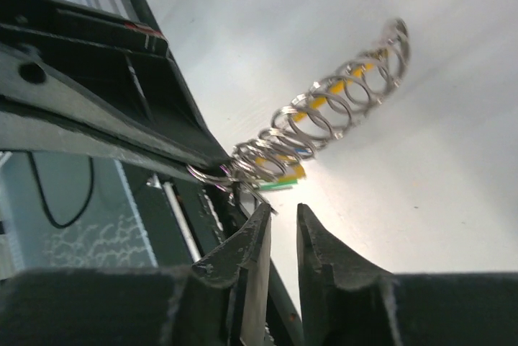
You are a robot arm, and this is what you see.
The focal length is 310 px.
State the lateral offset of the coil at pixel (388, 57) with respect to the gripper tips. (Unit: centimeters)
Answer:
right by 9.2 centimeters
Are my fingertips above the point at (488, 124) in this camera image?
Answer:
no
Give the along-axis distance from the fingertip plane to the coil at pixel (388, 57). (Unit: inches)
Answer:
about 6.6 inches
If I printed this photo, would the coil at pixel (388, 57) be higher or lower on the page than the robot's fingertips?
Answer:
higher
